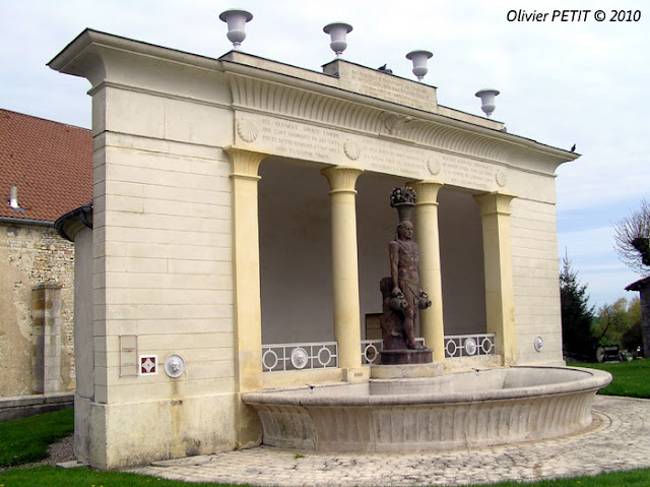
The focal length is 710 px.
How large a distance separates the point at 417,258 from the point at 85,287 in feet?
19.1

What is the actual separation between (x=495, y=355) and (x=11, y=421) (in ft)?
38.6

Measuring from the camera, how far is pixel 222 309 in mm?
11547

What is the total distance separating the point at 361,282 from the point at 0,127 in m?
13.9

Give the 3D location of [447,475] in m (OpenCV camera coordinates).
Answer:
(1.46, 2.77, 8.48)

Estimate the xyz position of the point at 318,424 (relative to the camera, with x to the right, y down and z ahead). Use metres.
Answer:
(-0.10, 2.64, 10.35)

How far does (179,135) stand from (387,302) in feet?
15.5

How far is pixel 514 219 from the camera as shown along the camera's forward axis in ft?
58.4

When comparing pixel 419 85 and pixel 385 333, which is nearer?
pixel 385 333

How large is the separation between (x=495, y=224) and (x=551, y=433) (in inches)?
287

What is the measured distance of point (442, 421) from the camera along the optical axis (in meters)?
9.95

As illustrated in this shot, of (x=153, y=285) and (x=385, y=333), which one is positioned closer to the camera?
(x=153, y=285)

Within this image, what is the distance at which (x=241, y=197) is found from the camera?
11.9 metres

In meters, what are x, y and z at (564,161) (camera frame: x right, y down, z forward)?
(6.50, -2.24, 19.30)

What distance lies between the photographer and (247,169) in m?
12.1

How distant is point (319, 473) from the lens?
898 cm

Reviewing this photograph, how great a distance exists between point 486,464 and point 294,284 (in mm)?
11606

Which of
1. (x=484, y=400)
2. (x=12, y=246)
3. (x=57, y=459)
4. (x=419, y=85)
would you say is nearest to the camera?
(x=484, y=400)

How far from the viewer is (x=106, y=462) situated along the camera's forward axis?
9.83 m

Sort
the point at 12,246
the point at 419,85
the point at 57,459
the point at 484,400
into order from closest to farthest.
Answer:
the point at 484,400 → the point at 57,459 → the point at 419,85 → the point at 12,246

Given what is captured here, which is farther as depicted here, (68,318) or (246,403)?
(68,318)

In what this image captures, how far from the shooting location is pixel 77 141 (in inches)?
1071

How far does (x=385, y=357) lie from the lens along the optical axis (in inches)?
506
